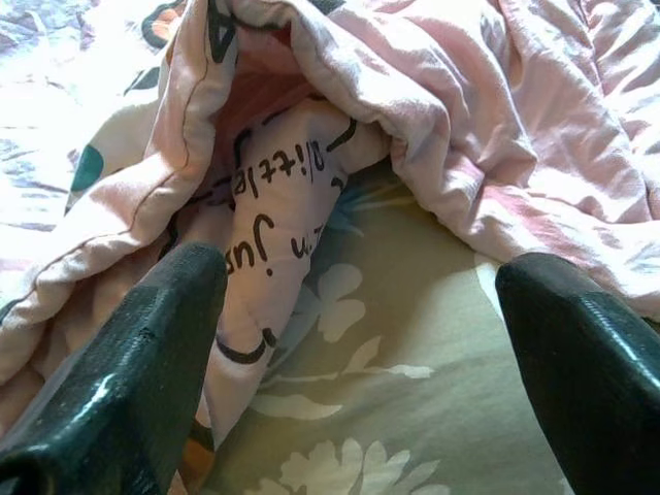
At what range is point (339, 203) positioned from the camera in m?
0.242

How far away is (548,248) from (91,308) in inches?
8.26

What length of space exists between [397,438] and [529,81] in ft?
0.678

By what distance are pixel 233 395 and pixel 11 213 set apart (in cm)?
19.5

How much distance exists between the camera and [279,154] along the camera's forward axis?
18.3 cm

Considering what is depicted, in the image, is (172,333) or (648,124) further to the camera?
(648,124)

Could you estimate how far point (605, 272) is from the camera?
0.189 meters

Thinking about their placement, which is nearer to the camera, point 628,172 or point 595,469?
point 595,469

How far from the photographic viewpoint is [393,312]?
208mm

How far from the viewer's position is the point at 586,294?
7.2cm

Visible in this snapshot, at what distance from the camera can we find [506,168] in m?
0.221

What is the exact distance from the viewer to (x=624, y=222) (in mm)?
203

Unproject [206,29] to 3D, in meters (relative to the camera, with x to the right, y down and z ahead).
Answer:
(-0.046, -0.079, 0.148)

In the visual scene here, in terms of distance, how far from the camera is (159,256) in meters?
0.184

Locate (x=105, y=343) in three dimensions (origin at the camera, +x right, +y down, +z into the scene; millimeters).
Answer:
(-34, 14, 61)

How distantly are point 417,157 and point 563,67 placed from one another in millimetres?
116

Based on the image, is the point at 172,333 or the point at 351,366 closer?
the point at 172,333

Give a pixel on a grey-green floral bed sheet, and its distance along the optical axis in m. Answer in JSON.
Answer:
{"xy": [413, 340], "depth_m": 0.202}
